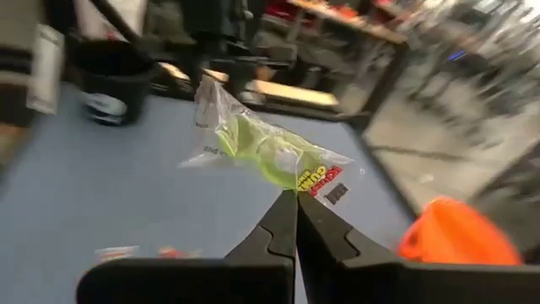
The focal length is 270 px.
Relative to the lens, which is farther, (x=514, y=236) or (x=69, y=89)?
(x=514, y=236)

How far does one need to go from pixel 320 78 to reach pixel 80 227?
7.518 feet

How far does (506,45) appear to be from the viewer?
3.26 meters

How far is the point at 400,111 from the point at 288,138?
391.8cm

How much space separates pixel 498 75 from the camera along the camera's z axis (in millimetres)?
3384

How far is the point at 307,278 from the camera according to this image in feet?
0.27

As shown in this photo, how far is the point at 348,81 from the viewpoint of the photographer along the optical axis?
2.50 meters

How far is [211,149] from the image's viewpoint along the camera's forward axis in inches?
5.09

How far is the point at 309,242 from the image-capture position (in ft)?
0.26

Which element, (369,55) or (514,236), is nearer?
(514,236)

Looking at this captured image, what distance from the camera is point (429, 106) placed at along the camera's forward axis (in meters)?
3.90

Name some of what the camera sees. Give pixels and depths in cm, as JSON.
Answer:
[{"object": "green sweet", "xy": [256, 144], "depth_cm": 12.5}]

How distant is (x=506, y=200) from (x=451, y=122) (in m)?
1.52

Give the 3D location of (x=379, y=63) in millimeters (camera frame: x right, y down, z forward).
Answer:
(1480, -1244, 3746)

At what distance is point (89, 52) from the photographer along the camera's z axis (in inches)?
19.81

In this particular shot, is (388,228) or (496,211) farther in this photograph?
(496,211)

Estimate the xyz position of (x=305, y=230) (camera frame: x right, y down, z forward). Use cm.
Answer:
(1.0, 2.4, 8.4)

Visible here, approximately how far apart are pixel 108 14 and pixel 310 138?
1.649 feet
